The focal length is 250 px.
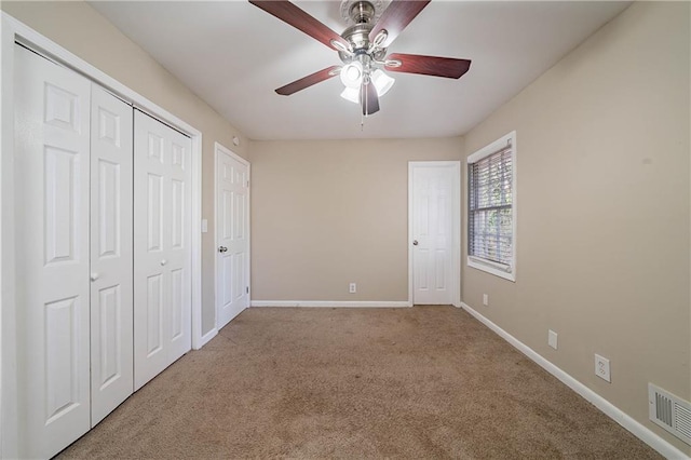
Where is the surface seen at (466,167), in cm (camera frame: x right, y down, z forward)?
(163, -83, 340)

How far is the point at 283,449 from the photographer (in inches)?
51.4

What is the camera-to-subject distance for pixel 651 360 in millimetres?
1320

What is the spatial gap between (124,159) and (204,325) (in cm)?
163

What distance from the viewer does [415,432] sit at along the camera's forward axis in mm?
1412

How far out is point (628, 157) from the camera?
1.42m

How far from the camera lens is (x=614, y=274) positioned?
4.90 feet

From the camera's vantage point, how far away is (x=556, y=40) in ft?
5.40

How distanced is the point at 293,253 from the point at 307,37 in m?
2.57

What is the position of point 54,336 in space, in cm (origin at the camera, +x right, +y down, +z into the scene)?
(-144, 53, 126)

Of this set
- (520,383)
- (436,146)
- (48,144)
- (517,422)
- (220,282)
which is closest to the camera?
(48,144)

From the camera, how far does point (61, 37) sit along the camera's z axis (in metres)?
1.27

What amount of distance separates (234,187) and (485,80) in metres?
2.82

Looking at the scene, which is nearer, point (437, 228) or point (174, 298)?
point (174, 298)

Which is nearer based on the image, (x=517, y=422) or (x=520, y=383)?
(x=517, y=422)

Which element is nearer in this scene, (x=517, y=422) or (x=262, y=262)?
(x=517, y=422)

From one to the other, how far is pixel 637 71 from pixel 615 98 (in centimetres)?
14

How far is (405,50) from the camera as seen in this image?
174 centimetres

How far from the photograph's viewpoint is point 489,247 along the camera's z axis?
9.70ft

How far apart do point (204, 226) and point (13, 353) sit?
1483 millimetres

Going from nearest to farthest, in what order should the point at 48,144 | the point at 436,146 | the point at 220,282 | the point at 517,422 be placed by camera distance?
the point at 48,144 → the point at 517,422 → the point at 220,282 → the point at 436,146

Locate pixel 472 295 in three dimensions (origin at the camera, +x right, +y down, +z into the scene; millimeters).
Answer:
(1625, 837, 3252)

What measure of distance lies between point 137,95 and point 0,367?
161cm
